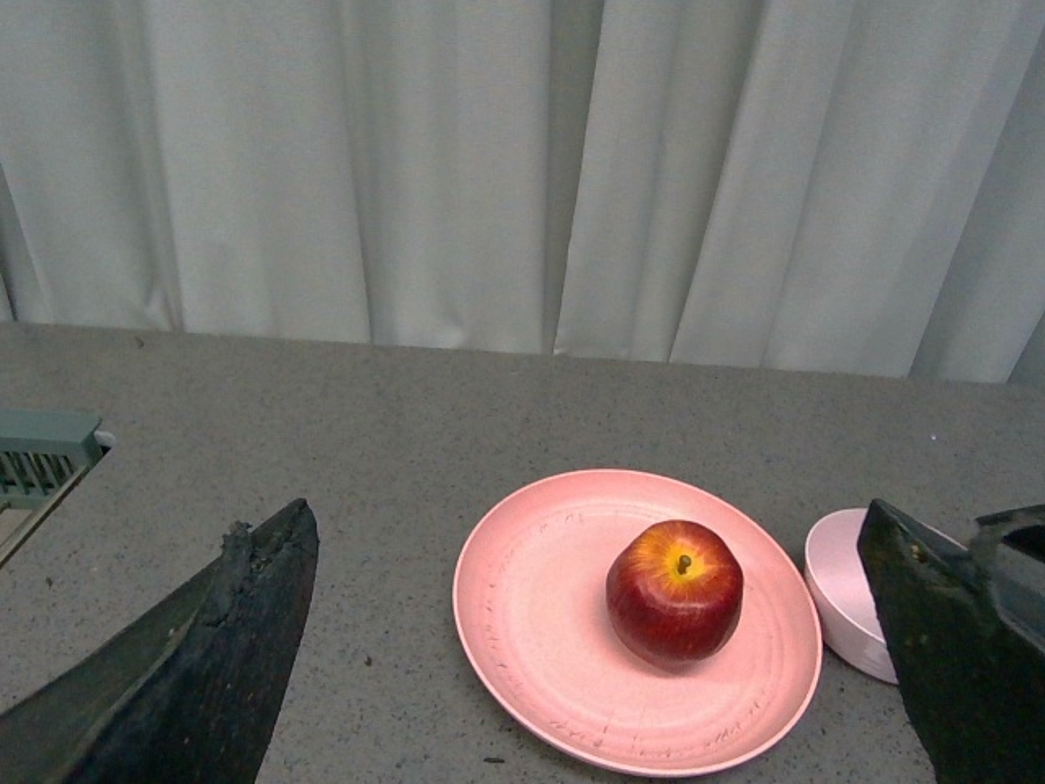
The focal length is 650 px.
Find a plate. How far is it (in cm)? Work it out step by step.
Pixel: (542, 645)
Endpoints: (469, 539), (805, 707)
Apparent size = √((805 - 469)² + (707 - 539)²) = 376 px
Physical size ≈ 22.2 cm
Distance = focal length × physical size / apparent size = 650 × 22.2 / 376 = 38.4 cm
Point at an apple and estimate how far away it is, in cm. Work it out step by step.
Pixel: (676, 580)
Endpoints: (625, 645), (726, 545)
Apparent size = √((726 - 625)² + (645 - 545)²) = 142 px
Physical size ≈ 8.2 cm
Distance = focal length × physical size / apparent size = 650 × 8.2 / 142 = 37.5 cm
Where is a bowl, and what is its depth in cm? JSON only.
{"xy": [854, 645], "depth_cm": 39.1}
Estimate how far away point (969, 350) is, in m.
0.704
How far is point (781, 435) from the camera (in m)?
0.613
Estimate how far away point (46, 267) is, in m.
0.673
